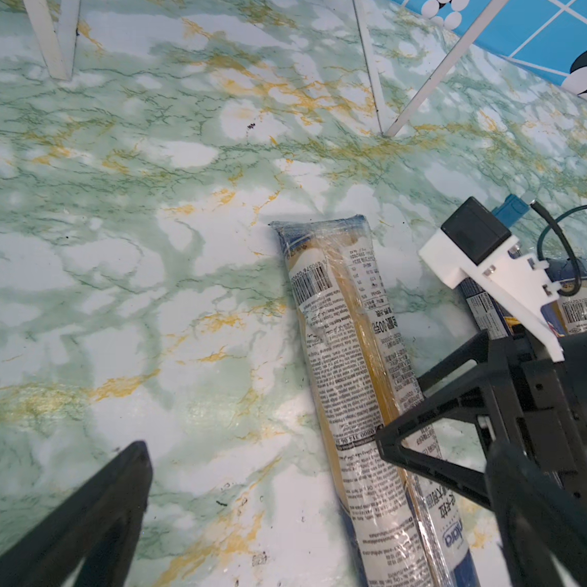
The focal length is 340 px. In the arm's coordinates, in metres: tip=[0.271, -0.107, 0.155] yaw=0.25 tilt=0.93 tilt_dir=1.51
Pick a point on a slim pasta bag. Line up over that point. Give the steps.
Slim pasta bag: pixel (403, 512)
Going straight down, the gripper lands at: (225, 437)
Gap right in the picture ≈ 0.104 m
Gap up in the picture ≈ -0.040 m
Picture right, in the arm's axes = (cos(yaw), sin(yaw)) = (cos(0.25), sin(0.25)) = (0.969, 0.247)
Picture up, in the arm's axes = (-sin(yaw), cos(yaw)) = (-0.247, 0.969)
Move = gap right * picture right + gap up * picture up = 0.104 * (0.969, 0.247) + (-0.040) * (-0.247, 0.969) = (0.111, -0.013) m
Target = tip + move = (0.271, -0.107) + (0.111, -0.013) = (0.382, -0.120) m
Length of the move = sqrt(0.111^2 + (-0.013)^2) = 0.112 m
Already lined up (within 0.02 m)? 0.112 >= 0.02, so no
